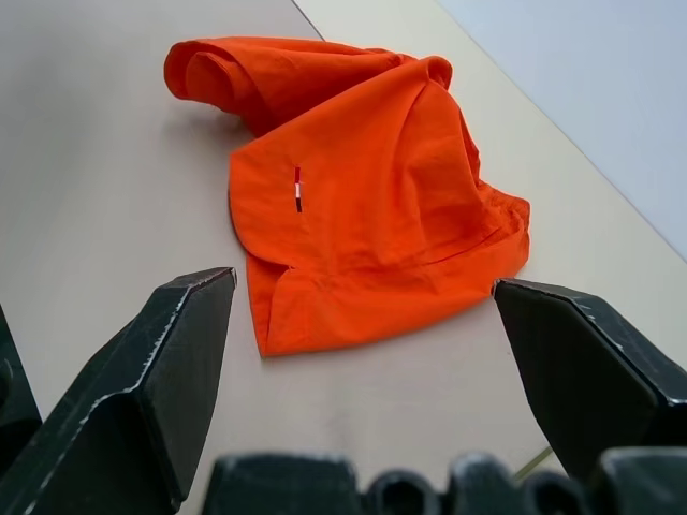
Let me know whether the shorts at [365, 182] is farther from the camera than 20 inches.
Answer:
no
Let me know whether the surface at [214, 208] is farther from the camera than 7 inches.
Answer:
yes
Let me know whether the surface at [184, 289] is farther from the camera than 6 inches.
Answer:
no
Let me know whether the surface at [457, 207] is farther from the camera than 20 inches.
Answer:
no
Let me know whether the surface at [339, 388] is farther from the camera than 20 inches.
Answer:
no
